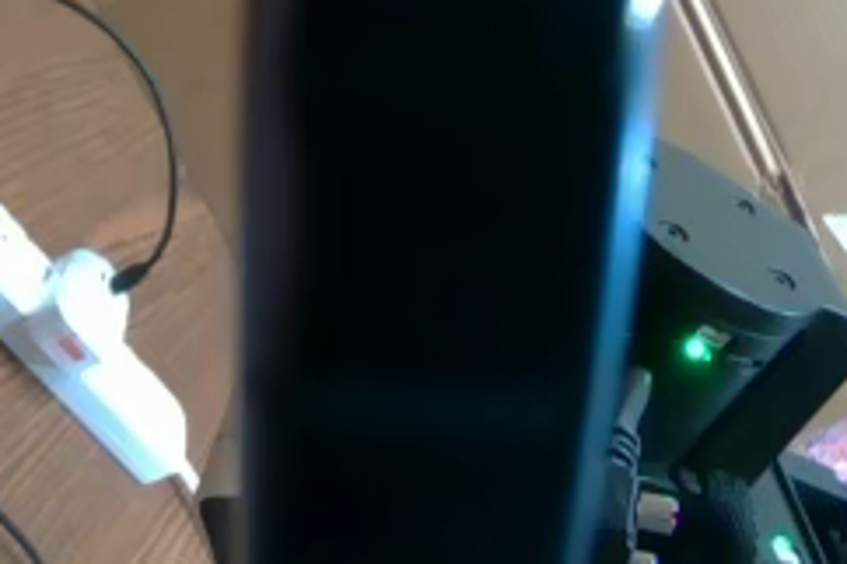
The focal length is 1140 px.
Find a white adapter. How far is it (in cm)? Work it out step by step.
Position in the image: (43, 303)
Opposite edges: (45, 380), (127, 298)
Span in pixels = √((127 - 45)² + (380 - 298)²) = 116 px
Actual span ≈ 6.5 cm
Depth = focal length × actual span / span in pixels = 1140 × 6.5 / 116 = 63.9 cm
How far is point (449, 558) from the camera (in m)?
0.05
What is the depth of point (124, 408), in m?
0.68
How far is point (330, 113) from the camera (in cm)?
4.2
